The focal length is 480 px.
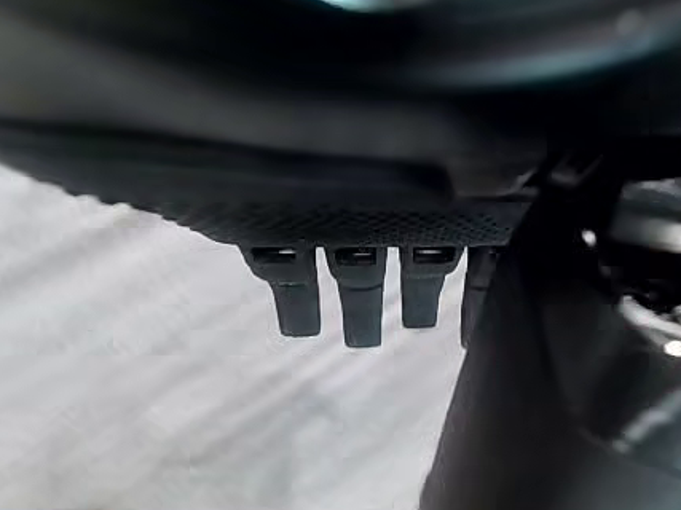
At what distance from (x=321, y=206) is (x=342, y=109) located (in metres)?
0.022

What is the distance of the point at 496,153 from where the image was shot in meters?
0.060

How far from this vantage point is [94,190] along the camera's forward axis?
0.255 ft

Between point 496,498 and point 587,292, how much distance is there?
0.030 m

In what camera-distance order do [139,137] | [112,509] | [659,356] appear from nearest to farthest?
[659,356], [139,137], [112,509]

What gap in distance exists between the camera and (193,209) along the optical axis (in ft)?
0.278

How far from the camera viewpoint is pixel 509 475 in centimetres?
5.7

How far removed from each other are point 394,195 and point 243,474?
1.938 feet

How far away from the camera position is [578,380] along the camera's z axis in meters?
0.049

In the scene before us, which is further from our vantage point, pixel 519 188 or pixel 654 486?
pixel 519 188

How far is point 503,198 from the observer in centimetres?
7.2

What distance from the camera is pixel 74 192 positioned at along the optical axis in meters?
0.079

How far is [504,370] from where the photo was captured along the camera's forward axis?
5.8cm

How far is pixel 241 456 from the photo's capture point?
589mm

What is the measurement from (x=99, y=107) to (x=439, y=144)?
0.131ft

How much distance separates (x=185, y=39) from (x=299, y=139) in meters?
0.016

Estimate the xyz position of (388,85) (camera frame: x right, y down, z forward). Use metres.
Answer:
(0.006, -0.019, 0.056)

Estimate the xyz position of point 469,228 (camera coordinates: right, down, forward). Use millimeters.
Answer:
(23, -5, 85)

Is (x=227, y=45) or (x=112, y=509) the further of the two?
(x=112, y=509)

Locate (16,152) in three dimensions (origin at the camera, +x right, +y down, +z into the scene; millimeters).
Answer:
(-42, -13, 72)

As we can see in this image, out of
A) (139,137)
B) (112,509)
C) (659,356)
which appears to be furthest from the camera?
(112,509)

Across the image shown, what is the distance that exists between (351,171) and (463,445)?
0.042 m

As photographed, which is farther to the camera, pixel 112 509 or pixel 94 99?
pixel 112 509
